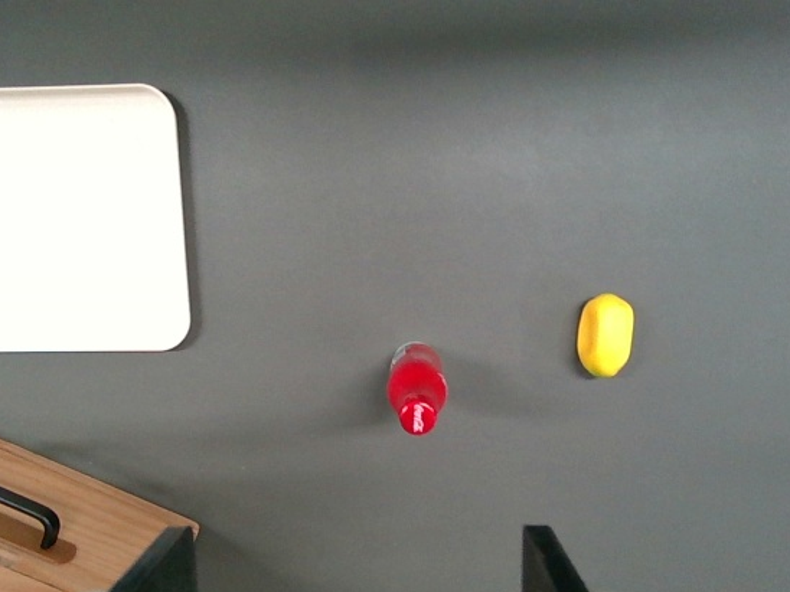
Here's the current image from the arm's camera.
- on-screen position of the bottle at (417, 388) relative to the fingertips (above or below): above
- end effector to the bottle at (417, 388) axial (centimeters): 30.0
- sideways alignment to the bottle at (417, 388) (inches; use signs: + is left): -1.3
